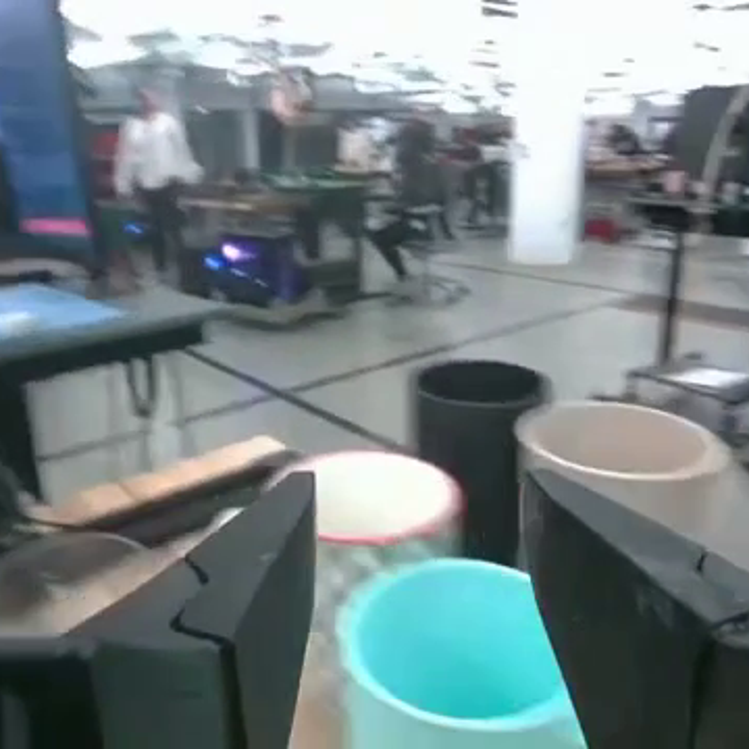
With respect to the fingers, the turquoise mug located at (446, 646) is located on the right.
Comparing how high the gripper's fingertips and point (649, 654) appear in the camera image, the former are higher.
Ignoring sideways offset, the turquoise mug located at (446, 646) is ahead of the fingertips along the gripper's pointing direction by 0.118 metres.
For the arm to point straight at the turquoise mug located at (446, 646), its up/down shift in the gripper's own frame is 0.138 metres down.
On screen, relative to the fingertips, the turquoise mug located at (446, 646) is lower.
